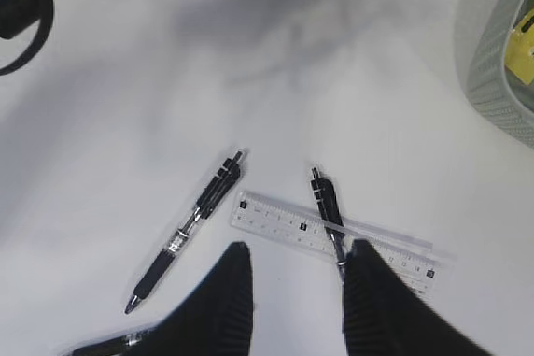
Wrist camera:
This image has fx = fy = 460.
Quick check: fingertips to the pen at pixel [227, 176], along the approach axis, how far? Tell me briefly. 21.5 cm.
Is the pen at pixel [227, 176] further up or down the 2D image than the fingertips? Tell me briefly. The pen at pixel [227, 176] is further up in the 2D image.
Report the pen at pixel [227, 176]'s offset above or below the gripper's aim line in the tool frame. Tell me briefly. Go 8.4 cm down.
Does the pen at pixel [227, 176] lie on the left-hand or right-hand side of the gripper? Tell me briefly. Left, that's it.
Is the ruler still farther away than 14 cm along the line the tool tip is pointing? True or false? true
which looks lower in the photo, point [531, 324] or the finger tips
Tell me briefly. In the photo, point [531, 324] appears lower than the finger tips.
